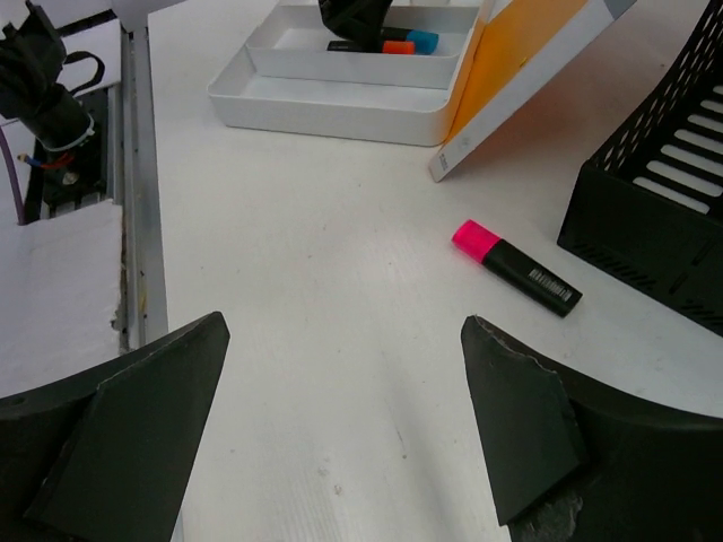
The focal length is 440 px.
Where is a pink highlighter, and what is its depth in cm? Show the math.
Location: (486, 247)
Endpoints: (459, 229), (574, 306)
Size in pixels = sqrt((574 - 459)^2 + (306 - 229)^2) = 138 px
True size: about 10.4 cm
Depth = focal length * true size / size in pixels = 440 * 10.4 / 138 = 33.2 cm
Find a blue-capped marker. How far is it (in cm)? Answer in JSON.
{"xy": [425, 40], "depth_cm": 49.9}
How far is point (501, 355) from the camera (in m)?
0.112
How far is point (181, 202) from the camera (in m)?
0.456
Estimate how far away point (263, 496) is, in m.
0.291
